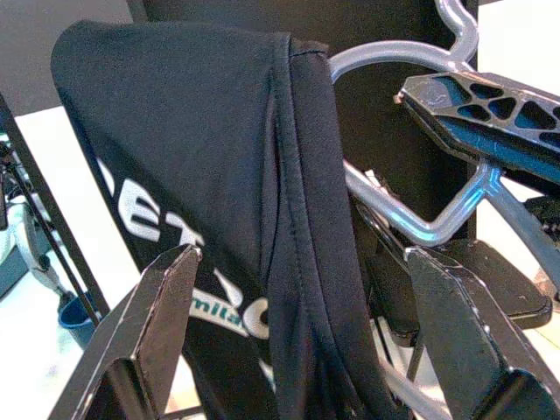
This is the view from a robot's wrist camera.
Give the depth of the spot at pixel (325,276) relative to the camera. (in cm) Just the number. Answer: 12.5
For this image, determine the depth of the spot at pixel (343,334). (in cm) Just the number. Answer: 13.4
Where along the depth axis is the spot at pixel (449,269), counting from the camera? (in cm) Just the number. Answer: 8.8
